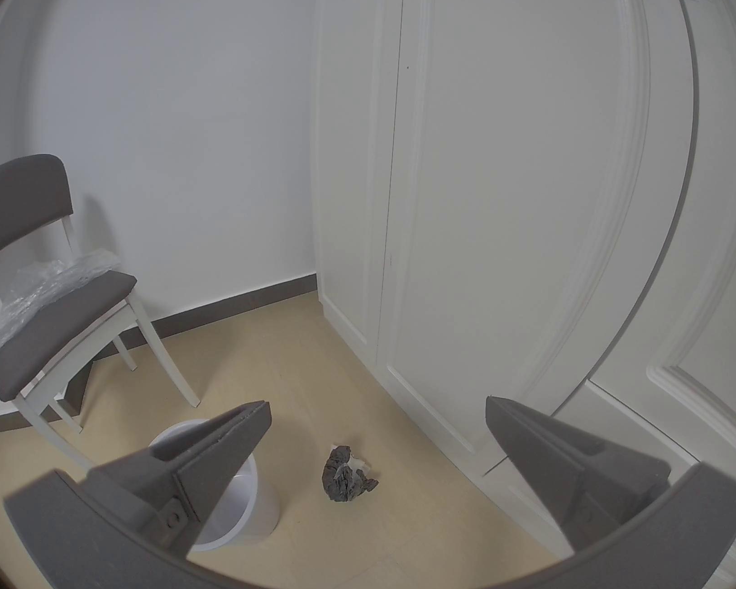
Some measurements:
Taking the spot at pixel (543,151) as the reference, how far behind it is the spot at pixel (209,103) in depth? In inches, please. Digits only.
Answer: 13.5
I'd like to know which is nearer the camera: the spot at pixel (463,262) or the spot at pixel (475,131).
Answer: spot at pixel (475,131)
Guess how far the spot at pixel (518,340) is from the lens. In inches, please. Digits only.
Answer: 11.0
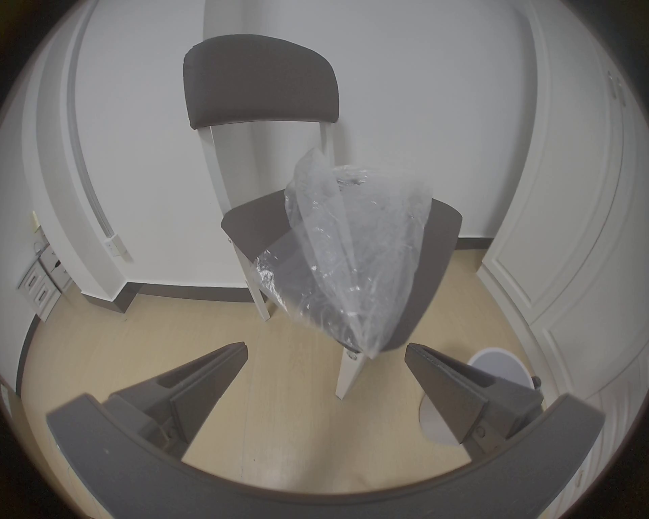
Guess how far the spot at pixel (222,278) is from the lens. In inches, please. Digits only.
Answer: 23.4
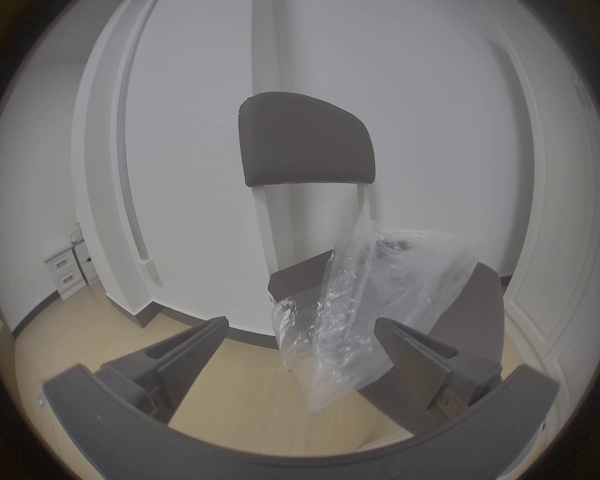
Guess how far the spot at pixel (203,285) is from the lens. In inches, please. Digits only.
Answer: 20.9
